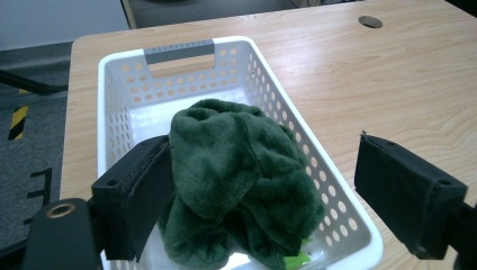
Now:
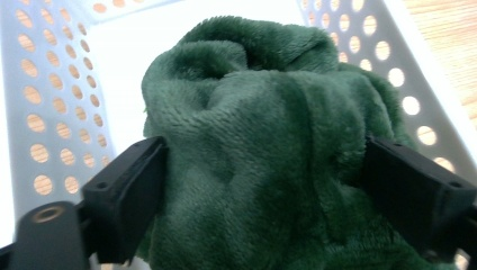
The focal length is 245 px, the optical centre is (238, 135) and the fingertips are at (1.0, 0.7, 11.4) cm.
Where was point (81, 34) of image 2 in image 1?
[125, 111]
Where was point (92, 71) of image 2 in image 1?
[128, 131]
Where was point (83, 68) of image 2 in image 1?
[125, 127]
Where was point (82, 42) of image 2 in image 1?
[125, 115]
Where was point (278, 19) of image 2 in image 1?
[236, 102]
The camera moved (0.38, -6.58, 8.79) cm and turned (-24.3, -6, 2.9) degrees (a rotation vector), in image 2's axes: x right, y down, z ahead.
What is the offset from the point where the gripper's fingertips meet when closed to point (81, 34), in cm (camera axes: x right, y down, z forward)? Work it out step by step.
In image 1: (125, 111)
Lens distortion: small
Corrected for the turn = (125, 111) rotated by (24.3, 6, -2.9) degrees = (138, 4)
Shift in x = 138 - 81 = 57 px
Pixels from centre = 138 - 238 = -100 px
Depth = (focal length * move right - pixels from centre * move ahead) / shift = (245 * 0.38 - (-100) * 8.79) / 57 = (93.1 - (-879)) / 57 = 972.1 / 57 = 17.1 cm
Right of the camera ≈ -11.1 cm
Down from the camera ≈ -7.1 cm
From the fingertips = (right, down, depth) - fingertips = (-11.1, -7.1, 17.1) - (1.0, 0.7, 11.4) = (-12.1, -7.8, 5.7) cm
Would the fingertips close on that exact spot? no
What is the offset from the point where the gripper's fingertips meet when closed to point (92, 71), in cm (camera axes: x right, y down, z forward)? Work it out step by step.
In image 1: (128, 131)
Lens distortion: small
Corrected for the turn = (128, 131) rotated by (24.3, 6, -2.9) degrees = (146, 28)
Shift in x = 146 - 92 = 54 px
Pixels from centre = 146 - 238 = -92 px
Depth = (focal length * move right - pixels from centre * move ahead) / shift = (245 * 0.38 - (-92) * 8.79) / 54 = (93.1 - (-808.68)) / 54 = 901.78 / 54 = 16.7 cm
Right of the camera = (x - centre x) * depth / focal length = (92 - 238) * 16.7 / 245 = -10.0 cm
Down from the camera = (y - centre y) * depth / focal length = (71 - 135) * 16.7 / 245 = -4.4 cm
From the fingertips = (right, down, depth) - fingertips = (-10.0, -4.4, 16.7) - (1.0, 0.7, 11.4) = (-11.0, -5.1, 5.3) cm
Would the fingertips close on that exact spot? no
